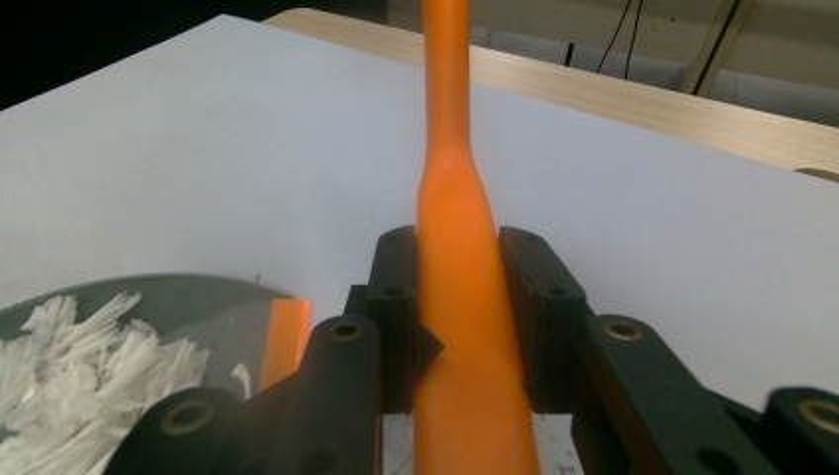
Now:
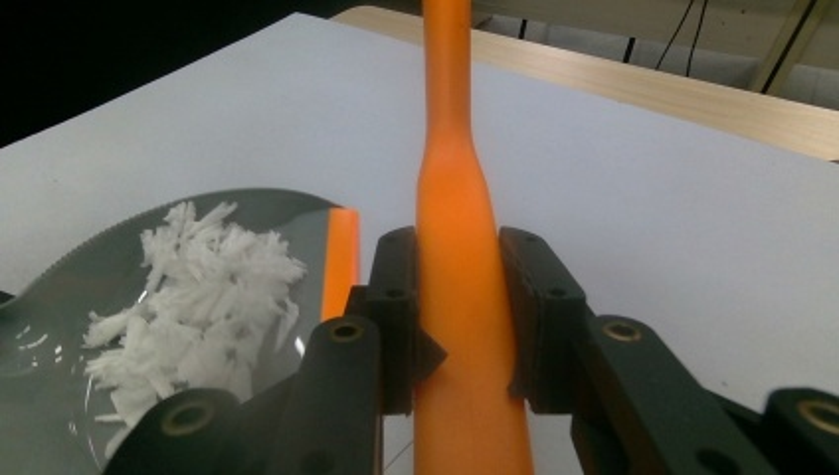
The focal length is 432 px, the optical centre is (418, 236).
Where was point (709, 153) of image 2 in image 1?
[675, 164]
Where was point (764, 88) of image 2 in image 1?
[694, 91]
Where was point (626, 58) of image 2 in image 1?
[567, 62]
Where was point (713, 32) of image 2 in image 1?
[646, 39]
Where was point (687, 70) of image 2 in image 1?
[625, 74]
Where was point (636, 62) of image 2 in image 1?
[578, 66]
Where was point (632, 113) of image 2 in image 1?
[593, 123]
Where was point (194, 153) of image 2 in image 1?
[99, 178]
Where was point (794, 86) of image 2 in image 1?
[719, 89]
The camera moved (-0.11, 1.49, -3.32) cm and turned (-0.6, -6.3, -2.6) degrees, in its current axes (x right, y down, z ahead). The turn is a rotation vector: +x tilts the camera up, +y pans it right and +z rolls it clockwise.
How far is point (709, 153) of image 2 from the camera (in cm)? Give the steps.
Match in image 1: (675, 164)
Lens distortion: small
Corrected for the turn = (675, 164) rotated by (0.6, 6.3, 2.6) degrees = (748, 167)
Shift in x = 748 - 709 = 39 px
Pixels from centre = 748 - 418 = 330 px
Depth = (focal length · move right - pixels from centre · move ahead) / shift = (432 · (-0.11) - 330 · (-3.32)) / 39 = (-47.52 - (-1095.6)) / 39 = 1048.08 / 39 = 26.9 cm
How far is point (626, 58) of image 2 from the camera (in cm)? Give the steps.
Match in image 1: (567, 62)
Lens distortion: small
Corrected for the turn = (567, 62) rotated by (0.6, 6.3, 2.6) degrees = (632, 57)
Shift in x = 632 - 626 = 6 px, too small to triangulate
Depth ≈ 159.5 cm
